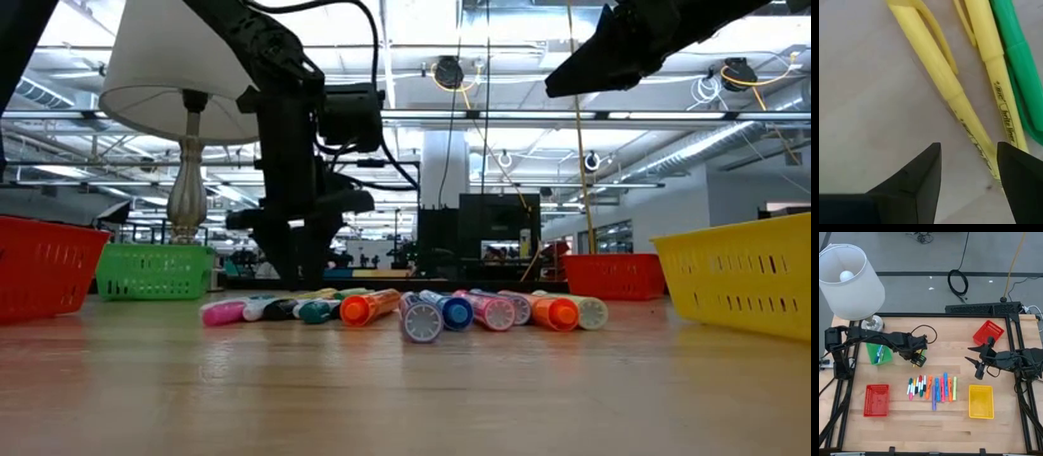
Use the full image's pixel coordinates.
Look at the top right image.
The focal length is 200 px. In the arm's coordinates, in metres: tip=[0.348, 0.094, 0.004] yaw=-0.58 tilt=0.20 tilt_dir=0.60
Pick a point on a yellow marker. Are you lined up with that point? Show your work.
Yellow marker: pixel (945, 74)
Where the gripper would land: (962, 140)
Offset right in the image: about -0.010 m
Offset up in the image: about 0.040 m
Image right, in the arm's axes = (cos(yaw), sin(yaw)) = (cos(-0.58), sin(-0.58)) = (0.836, -0.548)
Image up, in the arm's axes = (-sin(yaw), cos(yaw)) = (0.548, 0.836)
Move = offset right * image right + offset up * image up = -0.010 * (0.836, -0.548) + 0.040 * (0.548, 0.836) = (0.014, 0.039) m
New position = tip + move = (0.348, 0.094) + (0.014, 0.039) = (0.362, 0.133) m
Length of the move = sqrt(0.014^2 + 0.039^2) = 0.041 m
Lined up (within 0.02 m)? 0.041 >= 0.02, so no
